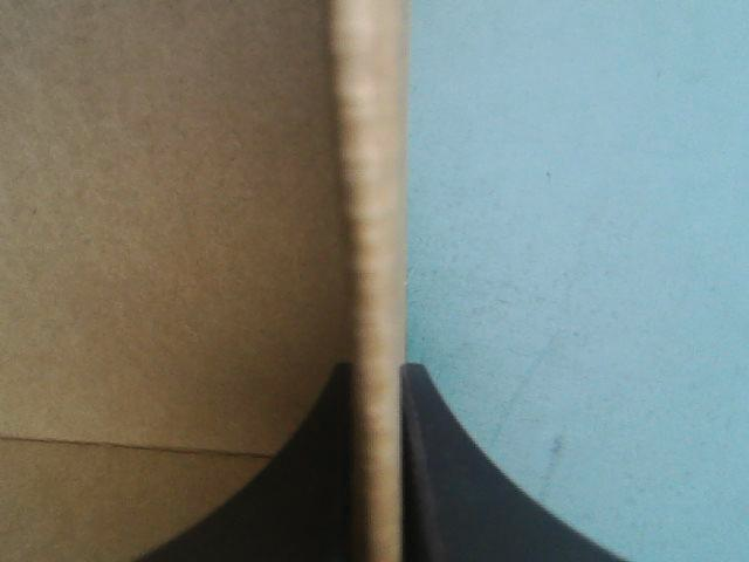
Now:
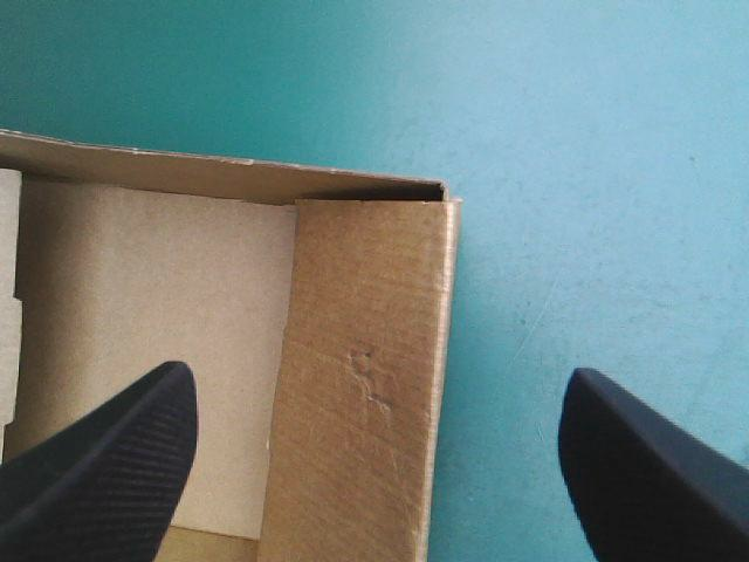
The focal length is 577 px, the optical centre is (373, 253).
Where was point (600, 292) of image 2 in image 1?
[452, 282]
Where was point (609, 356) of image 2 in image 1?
[450, 342]
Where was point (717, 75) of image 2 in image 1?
[580, 104]
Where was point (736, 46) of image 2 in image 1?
[600, 81]
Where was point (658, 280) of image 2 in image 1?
[503, 278]
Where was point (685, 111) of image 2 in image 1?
[548, 132]
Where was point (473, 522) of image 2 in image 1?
hidden
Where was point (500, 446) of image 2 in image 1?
hidden
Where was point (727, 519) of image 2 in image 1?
on the gripper
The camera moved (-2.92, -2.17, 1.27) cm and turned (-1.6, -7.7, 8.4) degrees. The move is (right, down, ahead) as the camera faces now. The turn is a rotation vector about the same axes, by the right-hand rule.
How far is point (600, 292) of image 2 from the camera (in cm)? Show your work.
Same point in image 1: (452, 282)
Lens distortion: small
With the camera's turn undone = (452, 282) rotated by (1.6, 7.7, -8.4) degrees = (535, 249)
Disparity in x = 535 - 600 = -65 px
Pixels from centre = 535 - 373 = 162 px
Depth = (focal length * move right - pixels from centre * move ahead) / disparity = (577 * (-2.92) - 162 * 1.27) / (-65) = (-1684.84 - 205.74) / (-65) = -1890.58 / (-65) = 29.1 cm
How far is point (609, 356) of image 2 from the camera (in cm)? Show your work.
Same point in image 1: (450, 342)
Lens distortion: small
With the camera's turn undone = (450, 342) rotated by (1.6, 7.7, -8.4) degrees = (542, 310)
Disparity in x = 542 - 609 = -67 px
Pixels from centre = 542 - 373 = 169 px
Depth = (focal length * move right - pixels from centre * move ahead) / disparity = (577 * (-2.92) - 169 * 1.27) / (-67) = (-1684.84 - 214.63) / (-67) = -1899.47 / (-67) = 28.4 cm
